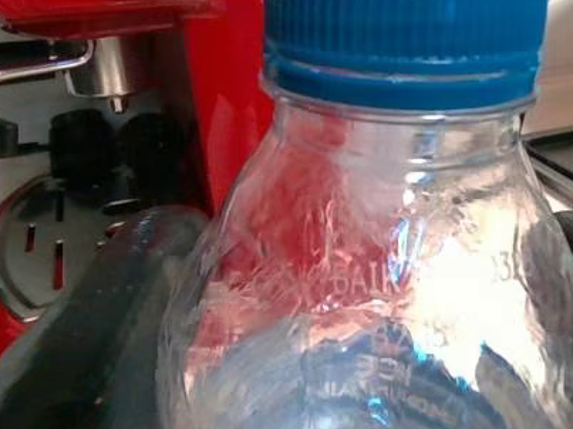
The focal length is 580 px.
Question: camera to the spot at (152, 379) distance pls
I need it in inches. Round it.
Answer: 3 in.

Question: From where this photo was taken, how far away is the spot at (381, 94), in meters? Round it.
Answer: 0.06 m.

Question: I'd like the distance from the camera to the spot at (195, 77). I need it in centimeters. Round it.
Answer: 25 cm.

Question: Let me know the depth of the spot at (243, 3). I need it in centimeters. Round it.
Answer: 23 cm.

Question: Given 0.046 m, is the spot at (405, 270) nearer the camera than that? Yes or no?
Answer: No.

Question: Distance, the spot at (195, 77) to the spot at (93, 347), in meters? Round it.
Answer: 0.20 m.

